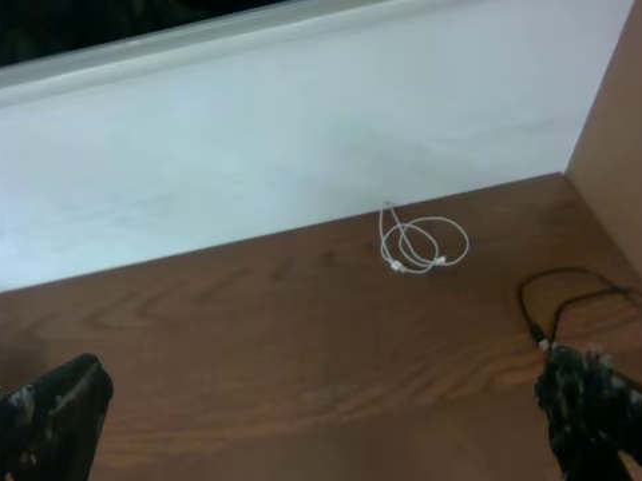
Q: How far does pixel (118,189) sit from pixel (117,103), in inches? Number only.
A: 6.1
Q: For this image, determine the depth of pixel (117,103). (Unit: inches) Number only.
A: 22.0
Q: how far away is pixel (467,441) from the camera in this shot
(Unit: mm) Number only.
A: 566
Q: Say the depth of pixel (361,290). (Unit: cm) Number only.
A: 72.0
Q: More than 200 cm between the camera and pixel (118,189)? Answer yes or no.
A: No
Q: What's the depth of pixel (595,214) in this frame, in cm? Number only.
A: 75.0
